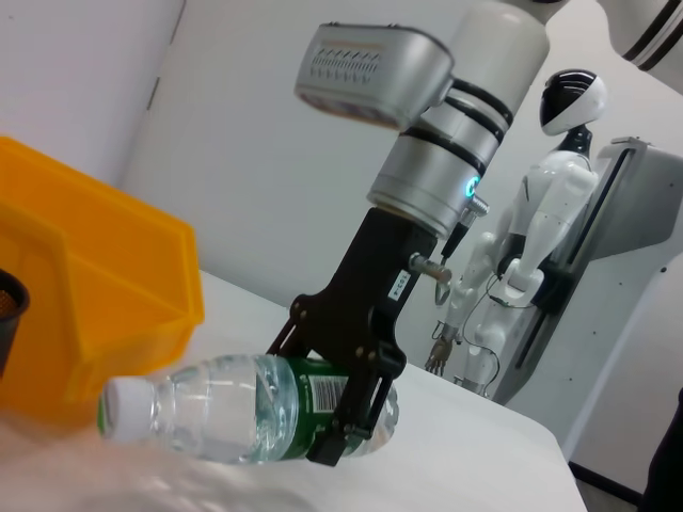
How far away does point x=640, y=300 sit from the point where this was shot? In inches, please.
around 77.5 inches
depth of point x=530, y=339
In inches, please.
around 81.6 inches
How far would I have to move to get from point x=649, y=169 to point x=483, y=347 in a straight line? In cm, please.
around 71.0 centimetres
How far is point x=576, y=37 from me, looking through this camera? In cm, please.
around 238.5 centimetres
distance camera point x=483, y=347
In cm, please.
around 198.2 centimetres
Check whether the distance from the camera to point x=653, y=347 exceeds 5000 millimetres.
no
